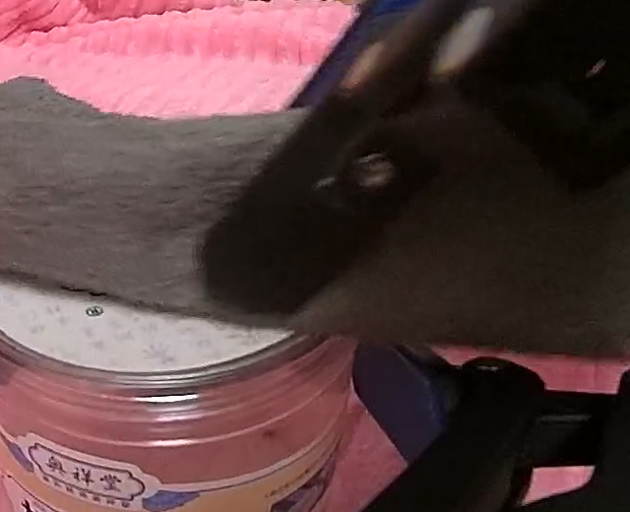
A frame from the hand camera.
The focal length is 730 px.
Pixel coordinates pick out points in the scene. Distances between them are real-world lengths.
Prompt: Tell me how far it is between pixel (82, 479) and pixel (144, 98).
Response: Around 14.5 inches

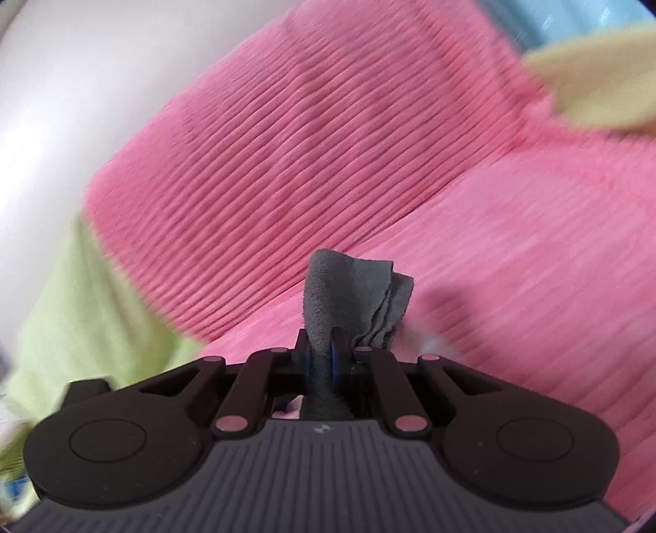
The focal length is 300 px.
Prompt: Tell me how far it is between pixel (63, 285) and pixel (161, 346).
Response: Around 13.1 inches

